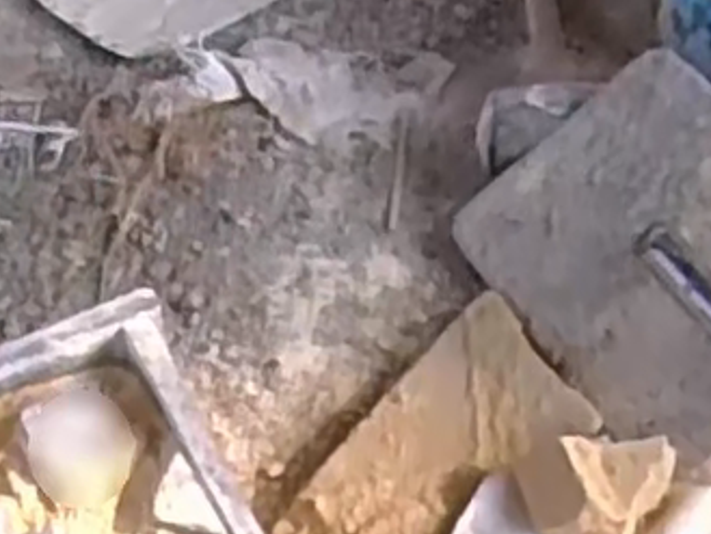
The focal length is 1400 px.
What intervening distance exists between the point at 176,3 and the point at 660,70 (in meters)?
0.337

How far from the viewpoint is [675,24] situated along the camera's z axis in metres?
0.917

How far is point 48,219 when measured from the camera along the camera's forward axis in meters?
0.863

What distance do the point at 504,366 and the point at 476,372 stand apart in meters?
0.016

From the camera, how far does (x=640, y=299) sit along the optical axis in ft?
2.606

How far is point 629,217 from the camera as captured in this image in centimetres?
81.3

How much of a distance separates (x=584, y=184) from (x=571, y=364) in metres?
0.108

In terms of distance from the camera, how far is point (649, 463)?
0.716 m

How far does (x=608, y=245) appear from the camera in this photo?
81.1 cm

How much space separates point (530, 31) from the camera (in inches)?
37.15

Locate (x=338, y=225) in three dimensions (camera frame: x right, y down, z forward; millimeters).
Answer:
(-11, -25, 867)

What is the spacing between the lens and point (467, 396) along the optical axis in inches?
30.13

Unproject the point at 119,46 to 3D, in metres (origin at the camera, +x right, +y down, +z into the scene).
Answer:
(-0.159, -0.148, 0.940)

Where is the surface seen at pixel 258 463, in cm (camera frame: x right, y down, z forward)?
(-5.4, 10.9, 77.5)

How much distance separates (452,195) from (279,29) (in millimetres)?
180

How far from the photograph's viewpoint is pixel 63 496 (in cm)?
61.7

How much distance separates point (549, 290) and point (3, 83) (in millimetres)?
392
